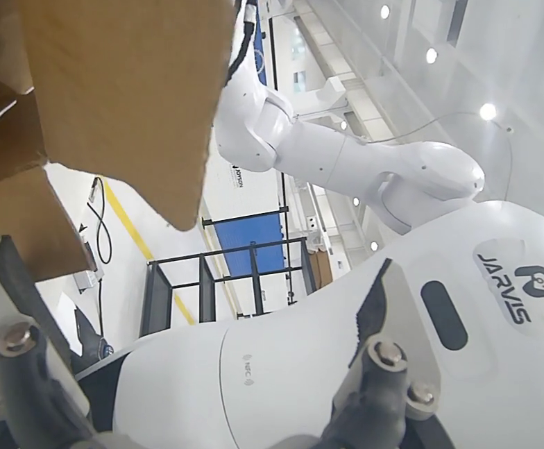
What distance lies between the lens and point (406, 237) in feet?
1.39

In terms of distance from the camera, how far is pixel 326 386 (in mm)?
371

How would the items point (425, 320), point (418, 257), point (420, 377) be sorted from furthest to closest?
1. point (418, 257)
2. point (425, 320)
3. point (420, 377)

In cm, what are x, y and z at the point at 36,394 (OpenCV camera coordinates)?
(-5.0, 3.7, 6.1)

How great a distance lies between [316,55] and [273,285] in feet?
14.29

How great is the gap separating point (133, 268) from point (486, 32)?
4773 mm

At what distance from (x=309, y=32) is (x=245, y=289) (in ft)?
15.79

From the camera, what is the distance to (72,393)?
7.0 centimetres

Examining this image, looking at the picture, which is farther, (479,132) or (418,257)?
(479,132)

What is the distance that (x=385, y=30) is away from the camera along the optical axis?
571.7 centimetres

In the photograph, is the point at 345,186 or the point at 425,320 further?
the point at 345,186

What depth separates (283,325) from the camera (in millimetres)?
441

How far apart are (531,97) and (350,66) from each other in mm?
2958

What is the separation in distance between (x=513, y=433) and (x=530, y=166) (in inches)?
194.38

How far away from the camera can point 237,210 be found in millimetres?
4102

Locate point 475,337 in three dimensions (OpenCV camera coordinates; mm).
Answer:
(174, 97, 306)

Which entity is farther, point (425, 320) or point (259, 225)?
point (259, 225)

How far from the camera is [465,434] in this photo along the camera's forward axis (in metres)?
0.29

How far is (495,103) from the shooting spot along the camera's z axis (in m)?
4.46

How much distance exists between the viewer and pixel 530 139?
13.756 ft

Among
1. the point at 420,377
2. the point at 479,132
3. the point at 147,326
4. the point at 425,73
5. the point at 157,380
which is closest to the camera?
the point at 420,377

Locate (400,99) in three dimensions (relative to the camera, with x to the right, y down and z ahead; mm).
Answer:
(1974, -1930, 5632)

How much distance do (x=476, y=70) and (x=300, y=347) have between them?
17.193 feet
